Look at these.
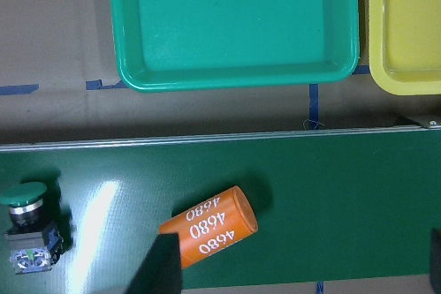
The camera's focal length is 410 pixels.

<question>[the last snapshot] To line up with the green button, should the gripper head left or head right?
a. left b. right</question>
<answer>a.</answer>
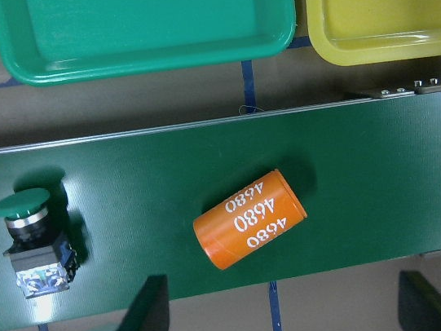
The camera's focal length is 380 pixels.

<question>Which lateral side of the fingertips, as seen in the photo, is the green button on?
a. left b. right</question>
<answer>a.</answer>
